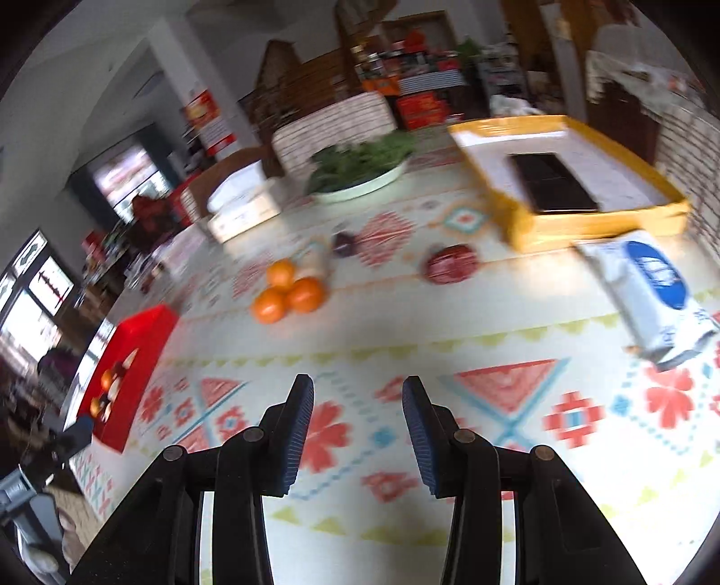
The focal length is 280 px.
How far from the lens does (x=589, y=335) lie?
0.132 meters

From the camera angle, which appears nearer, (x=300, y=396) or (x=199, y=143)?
(x=300, y=396)

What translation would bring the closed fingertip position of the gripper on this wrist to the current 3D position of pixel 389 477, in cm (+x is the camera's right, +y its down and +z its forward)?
(1.8, 5.7, 0.5)

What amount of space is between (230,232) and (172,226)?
12.025 ft

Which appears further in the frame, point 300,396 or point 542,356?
point 542,356

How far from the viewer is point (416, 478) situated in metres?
0.129

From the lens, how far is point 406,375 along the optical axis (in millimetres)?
174

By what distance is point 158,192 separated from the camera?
15.362 feet

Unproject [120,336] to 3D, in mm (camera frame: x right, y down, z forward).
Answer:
(-499, 54, 427)

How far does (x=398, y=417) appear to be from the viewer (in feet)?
0.516

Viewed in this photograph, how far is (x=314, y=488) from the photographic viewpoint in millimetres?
144

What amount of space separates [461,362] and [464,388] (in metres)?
0.018

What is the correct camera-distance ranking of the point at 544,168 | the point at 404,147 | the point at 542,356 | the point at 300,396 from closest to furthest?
the point at 300,396 < the point at 542,356 < the point at 544,168 < the point at 404,147

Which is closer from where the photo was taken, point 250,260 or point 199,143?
point 250,260

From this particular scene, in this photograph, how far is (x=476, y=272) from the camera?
206 millimetres

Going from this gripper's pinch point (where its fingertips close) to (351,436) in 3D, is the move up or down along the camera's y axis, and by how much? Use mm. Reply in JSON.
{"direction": "down", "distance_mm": 42}

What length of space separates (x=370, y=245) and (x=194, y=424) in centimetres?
25.5

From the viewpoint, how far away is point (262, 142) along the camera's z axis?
258.6cm

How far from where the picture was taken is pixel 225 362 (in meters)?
0.255

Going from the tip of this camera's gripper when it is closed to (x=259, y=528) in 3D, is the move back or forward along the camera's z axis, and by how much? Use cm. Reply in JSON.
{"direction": "back", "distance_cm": 8.5}

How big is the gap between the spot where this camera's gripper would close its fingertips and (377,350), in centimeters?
6.9

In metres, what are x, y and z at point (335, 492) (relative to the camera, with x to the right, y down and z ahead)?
(-0.012, 0.108, 0.138)

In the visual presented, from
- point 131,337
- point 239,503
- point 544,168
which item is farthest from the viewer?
point 131,337

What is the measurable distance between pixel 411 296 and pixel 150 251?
381.1cm

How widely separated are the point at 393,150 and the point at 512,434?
0.378m

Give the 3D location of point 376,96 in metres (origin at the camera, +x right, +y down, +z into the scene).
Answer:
(0.067, -0.695, 0.699)

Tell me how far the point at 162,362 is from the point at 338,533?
32.7 cm
